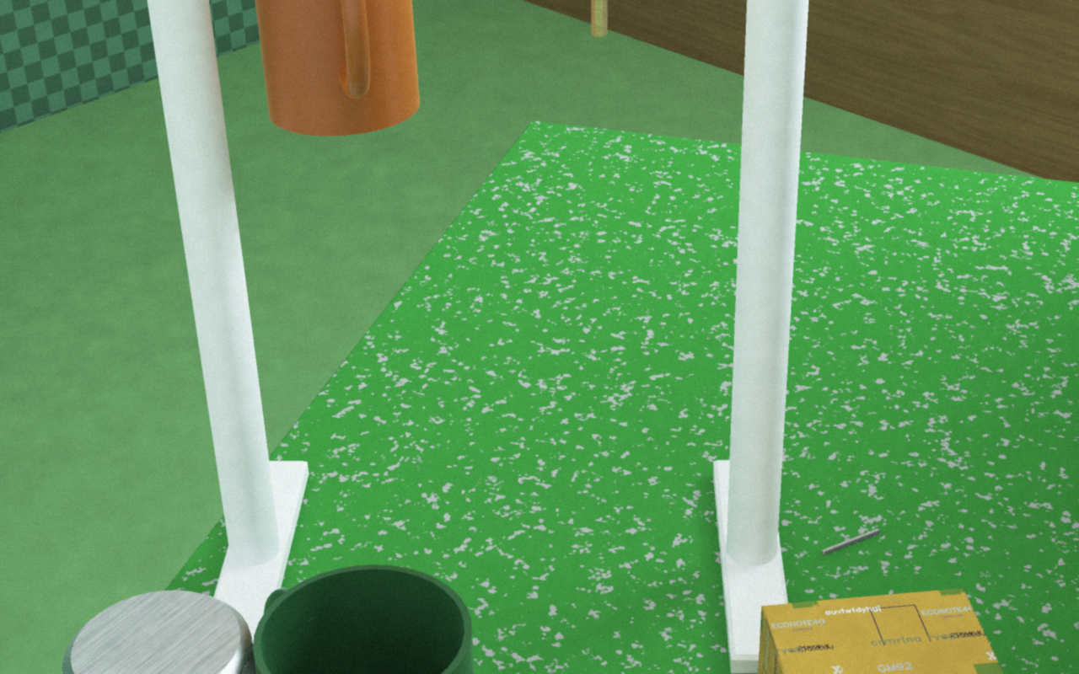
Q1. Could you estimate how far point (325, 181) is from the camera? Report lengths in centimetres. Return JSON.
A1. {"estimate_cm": 325.8}

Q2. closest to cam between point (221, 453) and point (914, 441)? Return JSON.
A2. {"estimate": "point (221, 453)"}

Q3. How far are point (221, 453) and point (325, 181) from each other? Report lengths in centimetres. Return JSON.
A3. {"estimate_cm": 244.1}

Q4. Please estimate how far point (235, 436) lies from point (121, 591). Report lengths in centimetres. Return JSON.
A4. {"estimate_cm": 149.1}

